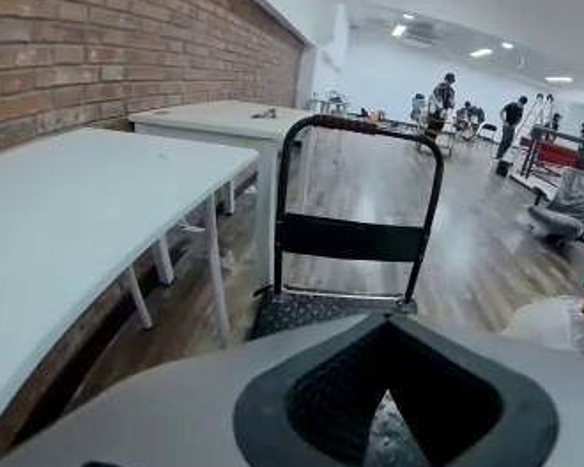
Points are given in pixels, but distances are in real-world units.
**How distant is point (308, 257) from point (512, 276)? No need to be exact.**
1.3 meters.

**Estimate the distance between the camera and point (547, 15). No need to be exact.**
1.8 meters.

**point (259, 232) or point (319, 27) nearer to camera**
Point (259, 232).

**In the actual world, point (547, 15) is how far from point (319, 27)? No need to be exact.**
3.3 meters.

**At what distance from the camera does point (409, 232) appear? No need to be exact.**
0.8 meters.

